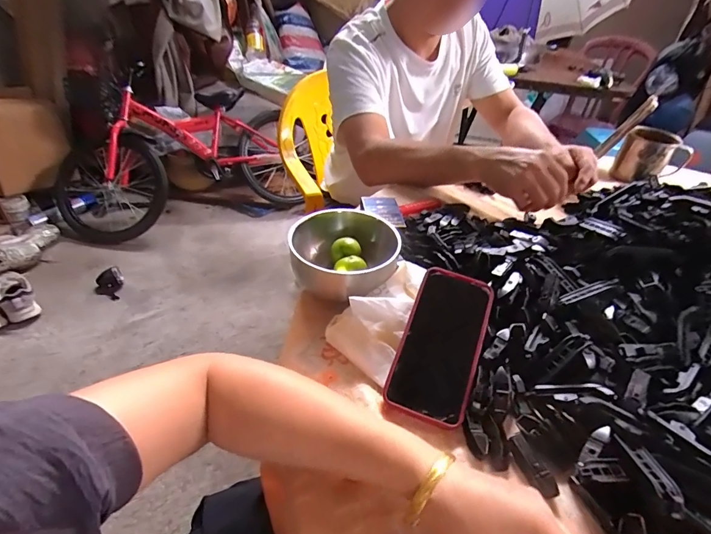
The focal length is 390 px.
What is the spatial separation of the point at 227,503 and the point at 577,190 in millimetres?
734

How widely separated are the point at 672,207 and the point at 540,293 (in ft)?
0.749

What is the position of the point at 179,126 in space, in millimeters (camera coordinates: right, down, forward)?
(-698, -556, 1571)

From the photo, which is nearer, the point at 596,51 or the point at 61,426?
the point at 61,426

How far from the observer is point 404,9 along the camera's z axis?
0.797 m

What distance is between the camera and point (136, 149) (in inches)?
59.42

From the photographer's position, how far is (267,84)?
172.0cm

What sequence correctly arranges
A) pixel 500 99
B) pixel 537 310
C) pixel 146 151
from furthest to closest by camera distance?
pixel 146 151, pixel 500 99, pixel 537 310

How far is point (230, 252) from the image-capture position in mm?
1622

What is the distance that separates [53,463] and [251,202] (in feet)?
5.523

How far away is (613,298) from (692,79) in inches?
87.34

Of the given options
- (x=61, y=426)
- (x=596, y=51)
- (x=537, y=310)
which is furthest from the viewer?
(x=596, y=51)

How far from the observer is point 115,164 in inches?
60.49

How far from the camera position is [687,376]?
0.362 metres

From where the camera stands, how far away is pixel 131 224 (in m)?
1.590

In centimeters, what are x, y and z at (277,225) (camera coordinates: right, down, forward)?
(-36.4, -19.1, 182.7)

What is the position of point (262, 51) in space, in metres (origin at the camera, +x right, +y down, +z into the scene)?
(-0.409, -0.949, 1.760)

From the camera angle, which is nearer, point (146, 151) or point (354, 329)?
point (354, 329)

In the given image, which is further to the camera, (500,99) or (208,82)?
(208,82)

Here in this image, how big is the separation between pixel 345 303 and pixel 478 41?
75.9 cm

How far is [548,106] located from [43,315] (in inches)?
96.70

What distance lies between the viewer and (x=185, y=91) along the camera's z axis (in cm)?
155.0

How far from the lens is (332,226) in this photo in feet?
1.629
